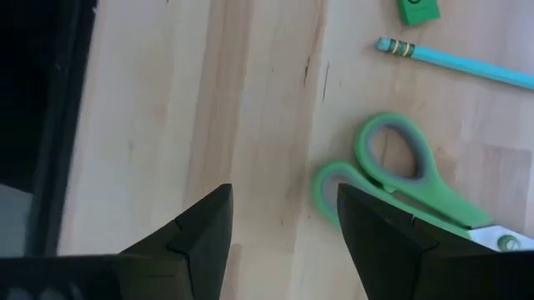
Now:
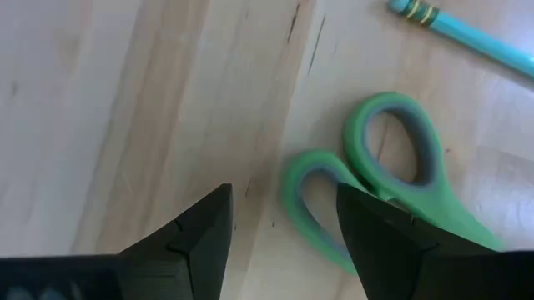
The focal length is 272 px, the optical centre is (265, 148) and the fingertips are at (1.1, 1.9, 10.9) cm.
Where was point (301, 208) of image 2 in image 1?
[328, 204]
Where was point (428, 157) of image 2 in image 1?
[420, 158]
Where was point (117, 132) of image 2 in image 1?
[195, 162]
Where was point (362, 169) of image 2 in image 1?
[370, 171]
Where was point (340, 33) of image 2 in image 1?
[342, 72]
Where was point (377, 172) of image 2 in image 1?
[381, 173]
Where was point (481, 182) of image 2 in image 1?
[470, 170]
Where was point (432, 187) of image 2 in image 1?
[426, 180]
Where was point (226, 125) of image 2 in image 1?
[268, 147]
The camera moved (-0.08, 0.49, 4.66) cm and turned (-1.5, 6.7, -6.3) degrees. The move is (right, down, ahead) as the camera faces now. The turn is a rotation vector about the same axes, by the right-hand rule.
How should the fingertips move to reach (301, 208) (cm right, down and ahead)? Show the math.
Same point in image 1: (328, 204)
Lens distortion: small
With the camera's turn undone = (328, 204) rotated by (1.5, -6.7, 6.3) degrees = (289, 200)
Parallax in x = 289 − 301 = -12 px
Pixels from centre = 289 − 265 = 24 px
Depth = (focal length × move right − pixels from centre × move ahead) ÷ parallax = (272 × (-0.08) − 24 × 4.66) ÷ (-12) = (-21.76 − 111.84) ÷ (-12) = -133.6 ÷ (-12) = 11.1 cm
Right of the camera = (x − centre x) × depth ÷ focal length = (301 − 265) × 11.1 ÷ 272 = 1.5 cm
Down from the camera = (y − centre y) × depth ÷ focal length = (208 − 148) × 11.1 ÷ 272 = 2.4 cm
Offset = (right, down, depth) − fingertips = (1.5, 2.4, 11.1) − (1.1, 1.9, 10.9) = (0.4, 0.5, 0.2) cm
Between the fingers? yes
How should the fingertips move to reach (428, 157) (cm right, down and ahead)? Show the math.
Same point in image 1: (420, 158)
Lens distortion: small
With the camera's turn undone = (420, 158) rotated by (1.5, -6.7, 6.3) degrees = (379, 165)
Parallax in x = 379 − 428 = -49 px
Pixels from centre = 379 − 265 = 114 px
Depth = (focal length × move right − pixels from centre × move ahead) ÷ parallax = (272 × (-0.08) − 114 × 4.66) ÷ (-49) = (-21.76 − 531.24) ÷ (-49) = -553 ÷ (-49) = 11.3 cm
Right of the camera = (x − centre x) × depth ÷ focal length = (428 − 265) × 11.3 ÷ 272 = 6.8 cm
Down from the camera = (y − centre y) × depth ÷ focal length = (157 − 148) × 11.3 ÷ 272 = 0.4 cm
Offset = (right, down, depth) − fingertips = (6.8, 0.4, 11.3) − (1.1, 1.9, 10.9) = (5.7, -1.5, 0.4) cm
Between the fingers? no
